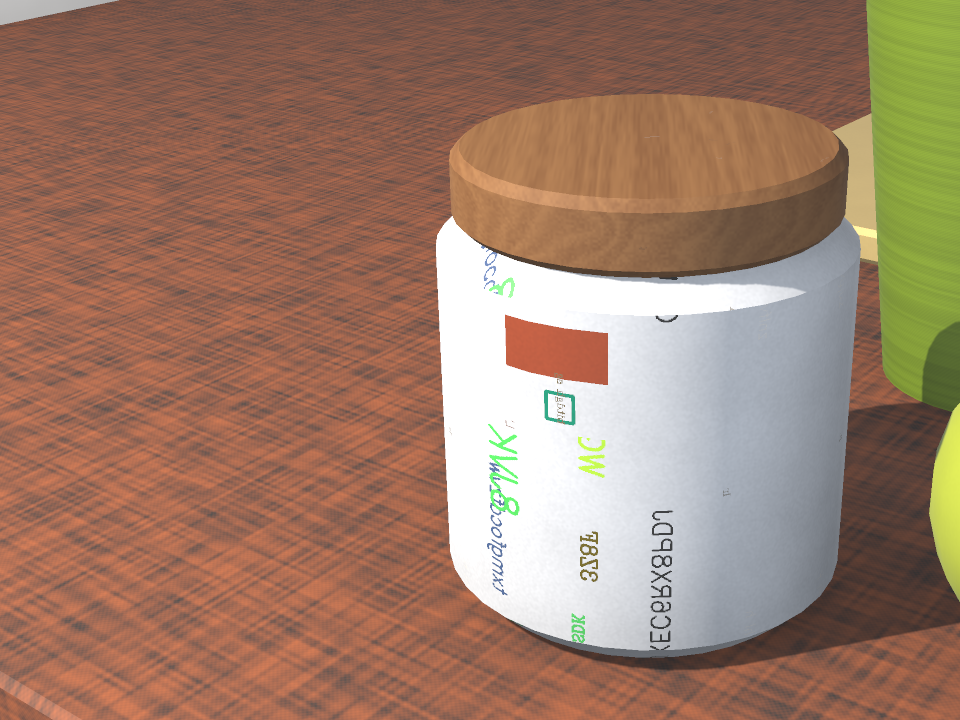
What's the straight distance from the jar @ [647, 367] over to the spot at pixel [82, 218] (inches)? Reply in plain English.
14.2 in

For this image, is the camera closer to the jar @ [647, 367] or not, when compared with the spot at pixel [347, 572]?
yes

If I'm looking through this camera, how far away is the spot at pixel [658, 615] (inches)? Reply in plain English.
I'd say 11.5 in.

Work out which of the spot at pixel [725, 266] and the spot at pixel [189, 153] is closer to the camera. Reply in plain English.
The spot at pixel [725, 266] is nearer the lens.

From this vantage point, how far off is the spot at pixel [631, 402] (inches)? Reply in plain English.
10.8 in from the camera.

quick q: the spot at pixel [82, 218] farther from cam than the spot at pixel [586, 345]?
yes

